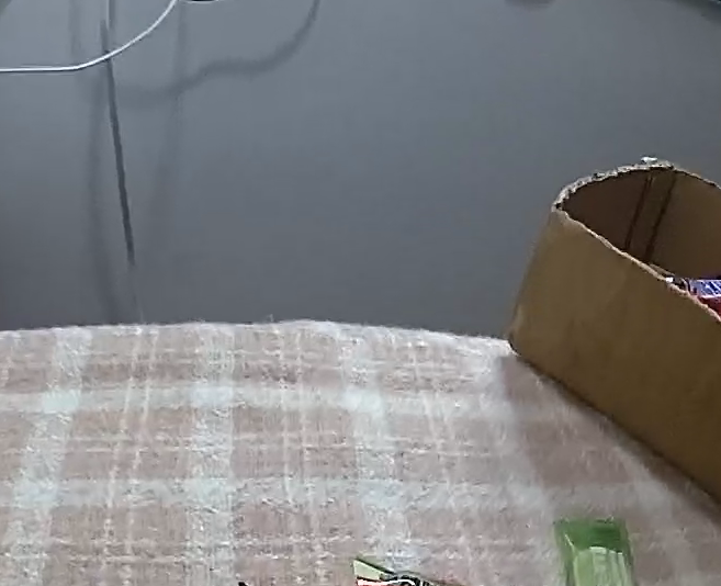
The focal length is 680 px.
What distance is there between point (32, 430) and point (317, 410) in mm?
87

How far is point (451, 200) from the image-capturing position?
0.66 m

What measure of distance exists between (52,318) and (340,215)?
1.023 ft

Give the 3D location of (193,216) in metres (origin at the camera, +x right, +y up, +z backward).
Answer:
(-0.154, 0.076, -0.625)

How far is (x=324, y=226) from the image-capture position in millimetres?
655

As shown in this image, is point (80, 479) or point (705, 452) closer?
point (80, 479)

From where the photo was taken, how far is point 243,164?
0.61 m

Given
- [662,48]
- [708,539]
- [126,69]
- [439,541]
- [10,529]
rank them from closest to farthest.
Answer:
1. [10,529]
2. [439,541]
3. [708,539]
4. [126,69]
5. [662,48]

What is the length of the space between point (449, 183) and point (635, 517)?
49.2 cm

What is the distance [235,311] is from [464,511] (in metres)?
0.53

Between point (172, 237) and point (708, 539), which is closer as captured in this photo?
point (708, 539)

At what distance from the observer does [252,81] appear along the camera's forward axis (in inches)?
22.50

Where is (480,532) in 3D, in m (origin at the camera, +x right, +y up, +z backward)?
(0.034, -0.065, -0.177)

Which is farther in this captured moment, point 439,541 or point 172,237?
point 172,237

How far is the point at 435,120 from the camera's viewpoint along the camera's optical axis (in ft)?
2.03

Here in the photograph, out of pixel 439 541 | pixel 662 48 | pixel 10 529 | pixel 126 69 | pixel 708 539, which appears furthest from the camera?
pixel 662 48

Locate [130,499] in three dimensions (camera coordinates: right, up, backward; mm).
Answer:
(-60, -53, -163)

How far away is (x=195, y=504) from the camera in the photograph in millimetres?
167

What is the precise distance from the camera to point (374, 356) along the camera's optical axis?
0.24 m

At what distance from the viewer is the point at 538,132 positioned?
639 mm

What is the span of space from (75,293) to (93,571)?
54.7 cm

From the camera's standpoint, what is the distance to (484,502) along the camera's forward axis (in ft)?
0.61

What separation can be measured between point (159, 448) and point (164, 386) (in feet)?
0.09
